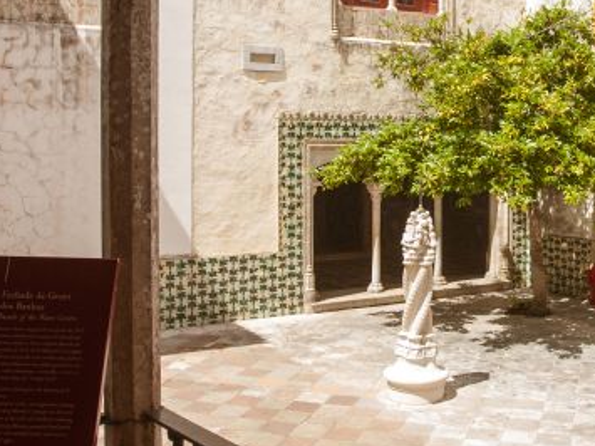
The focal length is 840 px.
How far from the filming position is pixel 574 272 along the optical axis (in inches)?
476

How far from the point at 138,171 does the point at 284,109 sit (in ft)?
27.0

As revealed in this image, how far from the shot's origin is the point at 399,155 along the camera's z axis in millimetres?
9332

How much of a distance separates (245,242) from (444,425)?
465cm

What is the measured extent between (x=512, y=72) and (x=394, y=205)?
7325mm

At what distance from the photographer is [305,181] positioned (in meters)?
11.2

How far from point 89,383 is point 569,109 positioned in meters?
7.78

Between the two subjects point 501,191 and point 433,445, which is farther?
point 501,191

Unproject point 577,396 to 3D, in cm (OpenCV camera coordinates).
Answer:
(255, 159, 744)

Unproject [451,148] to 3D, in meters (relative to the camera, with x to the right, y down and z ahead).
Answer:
(1.73, -0.84, 9.26)

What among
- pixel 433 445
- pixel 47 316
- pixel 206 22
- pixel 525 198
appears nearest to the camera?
pixel 47 316

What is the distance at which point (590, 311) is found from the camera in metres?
11.0

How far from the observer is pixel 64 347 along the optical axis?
2.42 meters

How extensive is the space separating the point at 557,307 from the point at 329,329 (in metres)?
3.29

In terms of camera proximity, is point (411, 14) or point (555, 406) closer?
point (555, 406)

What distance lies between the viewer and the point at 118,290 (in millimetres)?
2884

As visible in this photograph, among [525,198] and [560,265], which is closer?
[525,198]

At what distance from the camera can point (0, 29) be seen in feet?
31.7

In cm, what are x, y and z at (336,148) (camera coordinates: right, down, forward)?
(55, -101, 1135)

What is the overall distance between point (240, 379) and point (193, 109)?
12.0 ft

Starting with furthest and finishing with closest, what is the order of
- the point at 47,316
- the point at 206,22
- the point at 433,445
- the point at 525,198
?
the point at 206,22 > the point at 525,198 > the point at 433,445 > the point at 47,316

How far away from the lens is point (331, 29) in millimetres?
11138

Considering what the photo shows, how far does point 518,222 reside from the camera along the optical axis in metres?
12.8
